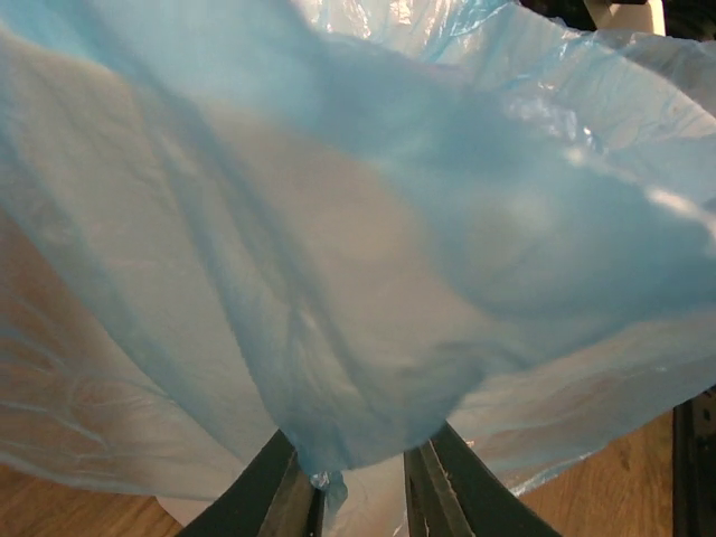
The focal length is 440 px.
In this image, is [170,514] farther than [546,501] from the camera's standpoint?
No

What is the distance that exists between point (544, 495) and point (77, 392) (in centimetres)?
34.2

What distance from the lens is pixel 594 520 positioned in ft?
1.125

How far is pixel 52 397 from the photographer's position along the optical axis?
9.60 inches

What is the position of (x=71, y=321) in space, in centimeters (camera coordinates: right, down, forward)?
(-16.3, 2.8, 24.2)

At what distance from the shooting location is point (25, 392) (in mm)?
240

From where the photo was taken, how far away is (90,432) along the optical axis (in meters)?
0.249

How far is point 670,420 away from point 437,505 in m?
0.506

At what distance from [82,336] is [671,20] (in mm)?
379

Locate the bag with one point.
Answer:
(369, 257)

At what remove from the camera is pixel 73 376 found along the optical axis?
0.245 m

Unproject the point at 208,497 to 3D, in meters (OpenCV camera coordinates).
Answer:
(-0.091, 0.133, 0.256)

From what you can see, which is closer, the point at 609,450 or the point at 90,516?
the point at 90,516

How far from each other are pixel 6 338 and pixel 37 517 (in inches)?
4.17

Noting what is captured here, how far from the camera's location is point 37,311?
24.0cm

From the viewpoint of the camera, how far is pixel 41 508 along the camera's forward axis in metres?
0.253

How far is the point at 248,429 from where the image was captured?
24.0cm

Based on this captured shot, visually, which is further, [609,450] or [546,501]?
[609,450]
